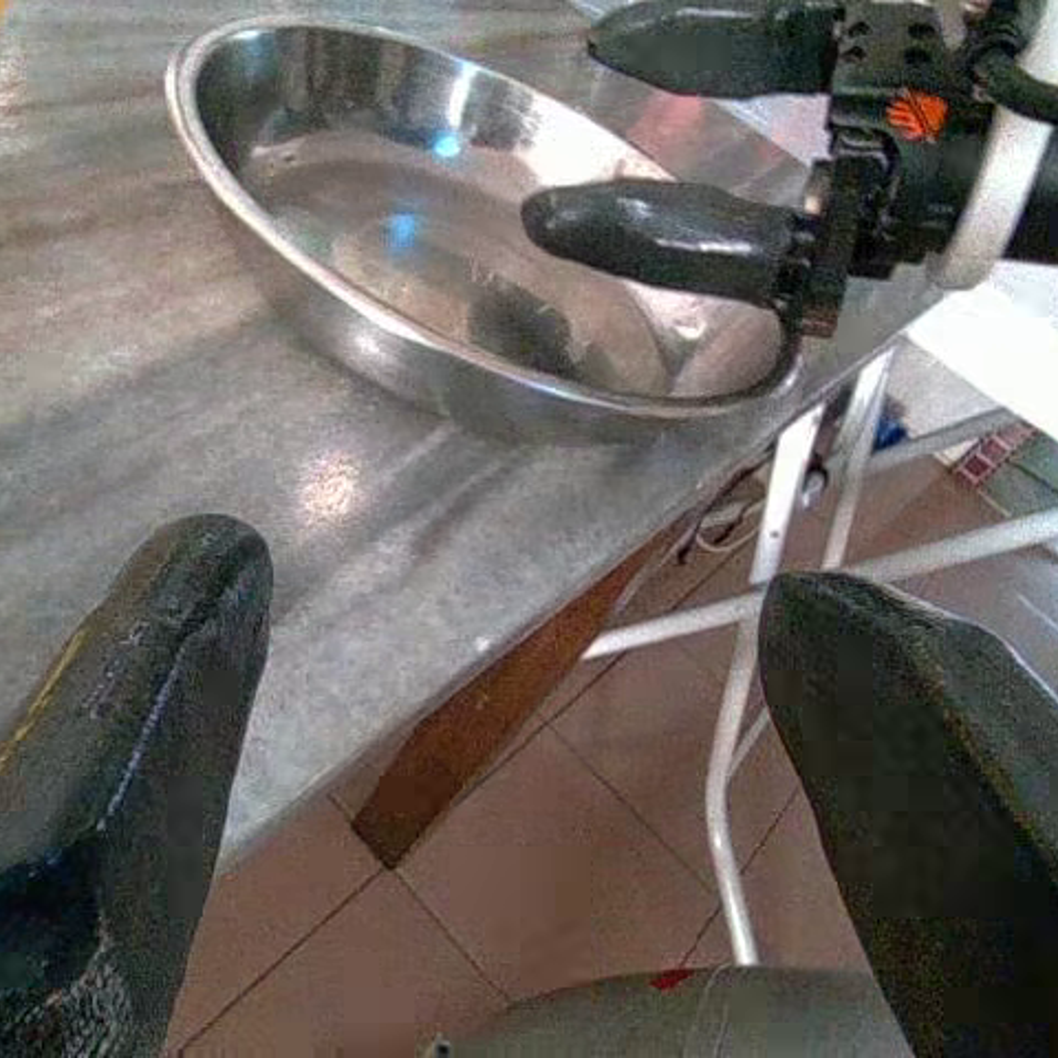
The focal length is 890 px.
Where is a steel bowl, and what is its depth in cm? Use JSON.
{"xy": [378, 159], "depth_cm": 25.0}
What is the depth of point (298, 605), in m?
0.146
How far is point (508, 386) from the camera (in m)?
0.169
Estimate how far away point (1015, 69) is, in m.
0.180
